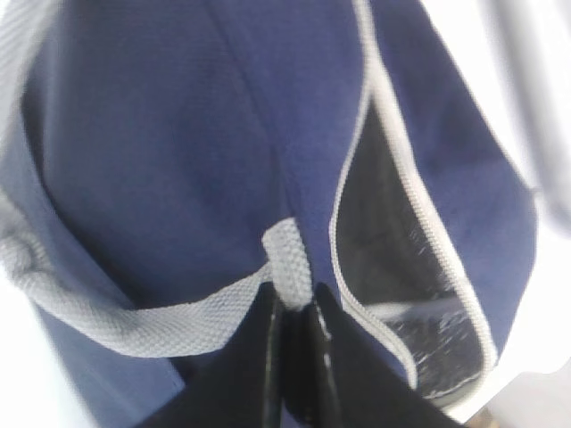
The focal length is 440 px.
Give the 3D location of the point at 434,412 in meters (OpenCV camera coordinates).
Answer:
(0.022, 0.031, 0.064)

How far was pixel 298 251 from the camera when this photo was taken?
102mm

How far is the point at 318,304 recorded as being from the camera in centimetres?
10.1

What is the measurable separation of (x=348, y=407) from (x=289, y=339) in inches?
1.41

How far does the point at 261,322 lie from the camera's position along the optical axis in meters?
0.093

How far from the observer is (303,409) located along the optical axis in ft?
0.311

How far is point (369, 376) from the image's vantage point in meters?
0.074

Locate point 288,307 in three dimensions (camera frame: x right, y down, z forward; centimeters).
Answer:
(0.1, 2.5, 10.1)

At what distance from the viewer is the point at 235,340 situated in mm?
86

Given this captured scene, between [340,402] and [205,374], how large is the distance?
2.3cm

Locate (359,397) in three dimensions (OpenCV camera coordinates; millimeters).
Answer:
(11, 30, 68)

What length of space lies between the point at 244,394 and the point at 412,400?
2.6cm

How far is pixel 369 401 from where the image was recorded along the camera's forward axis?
0.218 ft

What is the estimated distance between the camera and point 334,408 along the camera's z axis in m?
0.066

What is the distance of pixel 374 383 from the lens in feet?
0.237
